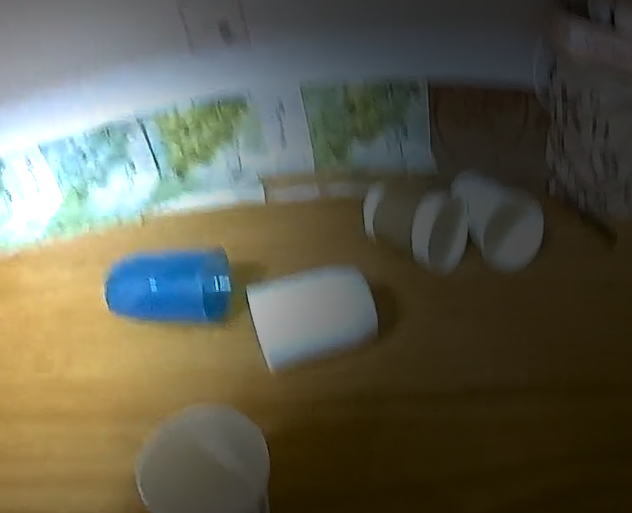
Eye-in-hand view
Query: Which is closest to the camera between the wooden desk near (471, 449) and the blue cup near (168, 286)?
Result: the wooden desk
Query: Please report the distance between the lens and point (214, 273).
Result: 0.439 m
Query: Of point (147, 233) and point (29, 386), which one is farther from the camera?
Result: point (147, 233)
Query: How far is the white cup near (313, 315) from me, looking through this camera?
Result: 0.390 m
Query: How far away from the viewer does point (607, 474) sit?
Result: 0.309 m
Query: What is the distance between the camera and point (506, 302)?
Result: 0.448 m
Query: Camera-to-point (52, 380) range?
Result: 0.419 m
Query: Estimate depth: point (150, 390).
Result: 0.400 m
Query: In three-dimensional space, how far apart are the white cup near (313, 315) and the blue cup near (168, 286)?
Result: 0.128 m
